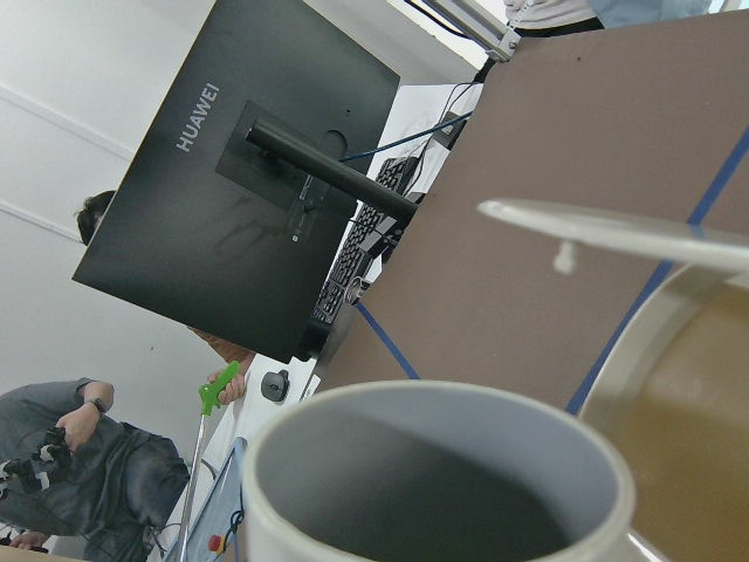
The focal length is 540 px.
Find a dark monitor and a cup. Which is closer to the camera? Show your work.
Dark monitor: pixel (217, 237), depth ~ 76.2 cm
Cup: pixel (399, 471), depth ~ 15.7 cm
Comparison: 15.7 < 76.2
Closer: cup
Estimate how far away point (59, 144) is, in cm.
226.6
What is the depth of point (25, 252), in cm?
234.0
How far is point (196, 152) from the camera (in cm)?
75.3
